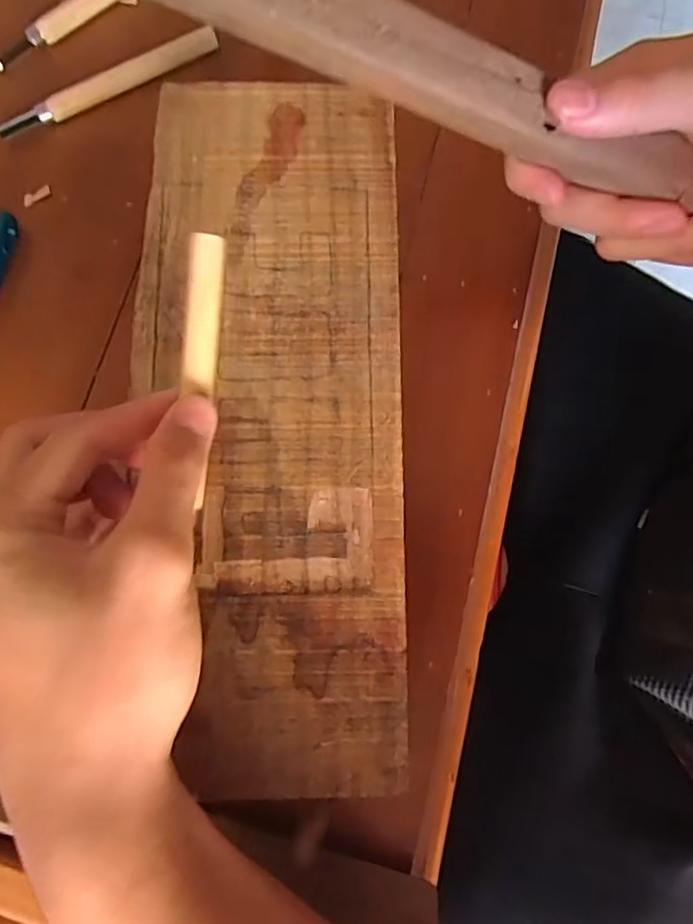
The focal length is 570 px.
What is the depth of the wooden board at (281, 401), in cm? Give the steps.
Edges: (259, 85), (277, 797)
Real size: about 29.6 cm
Size in the image = sqrt((277 - 259)^2 + (797 - 85)^2) = 712 px
Distance = focal length * real size / size in the image = 570 * 29.6 / 712 = 23.7 cm
